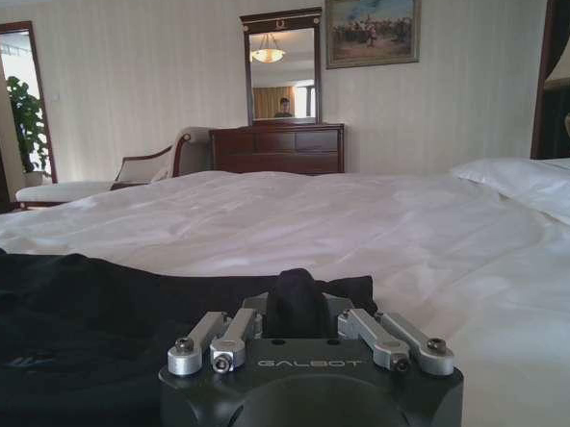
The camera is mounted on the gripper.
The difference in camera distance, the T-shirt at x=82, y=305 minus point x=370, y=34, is -296 cm.
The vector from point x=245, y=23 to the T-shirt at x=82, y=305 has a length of 357 cm.
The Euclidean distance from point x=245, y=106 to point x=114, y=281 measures 344 cm.
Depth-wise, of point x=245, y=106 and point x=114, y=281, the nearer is point x=114, y=281.
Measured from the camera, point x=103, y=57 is 384 cm away.
